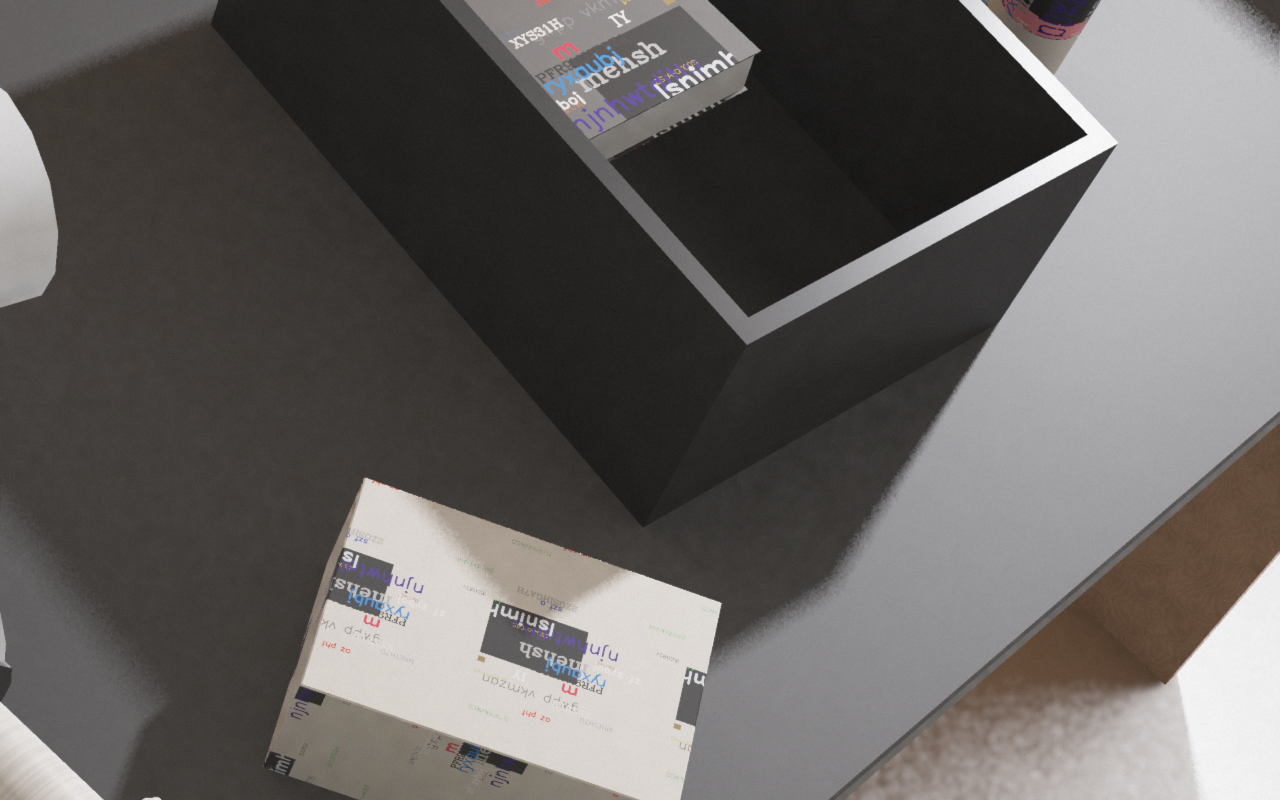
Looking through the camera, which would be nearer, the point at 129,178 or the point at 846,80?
the point at 129,178

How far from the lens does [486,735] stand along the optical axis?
1.531m

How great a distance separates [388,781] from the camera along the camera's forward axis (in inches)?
61.61

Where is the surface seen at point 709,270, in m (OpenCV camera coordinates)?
(0.041, -0.076, 1.861)

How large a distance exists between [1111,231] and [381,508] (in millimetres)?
605

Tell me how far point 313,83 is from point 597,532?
30.7cm

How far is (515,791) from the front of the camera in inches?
61.05

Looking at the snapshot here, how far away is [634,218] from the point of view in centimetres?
163.6

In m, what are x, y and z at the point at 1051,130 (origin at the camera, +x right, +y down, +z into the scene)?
(0.233, -0.152, 1.801)

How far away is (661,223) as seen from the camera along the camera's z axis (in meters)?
1.640

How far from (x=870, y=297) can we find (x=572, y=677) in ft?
0.907

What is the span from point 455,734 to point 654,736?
102mm

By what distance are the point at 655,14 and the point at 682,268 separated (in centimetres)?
21.2

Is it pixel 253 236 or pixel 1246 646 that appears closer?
pixel 253 236

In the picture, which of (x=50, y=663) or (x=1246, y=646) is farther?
(x=1246, y=646)

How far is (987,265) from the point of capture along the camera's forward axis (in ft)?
5.901

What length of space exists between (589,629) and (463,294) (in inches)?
10.49

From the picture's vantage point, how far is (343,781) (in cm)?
157.2

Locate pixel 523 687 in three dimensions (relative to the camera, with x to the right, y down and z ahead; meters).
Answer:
(-0.057, 0.140, 1.554)

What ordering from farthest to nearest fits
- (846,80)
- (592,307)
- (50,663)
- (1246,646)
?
(1246,646)
(846,80)
(592,307)
(50,663)

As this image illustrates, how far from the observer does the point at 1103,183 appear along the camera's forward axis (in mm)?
2014

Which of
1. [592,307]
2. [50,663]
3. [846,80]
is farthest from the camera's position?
[846,80]

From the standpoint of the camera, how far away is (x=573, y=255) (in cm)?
168.7
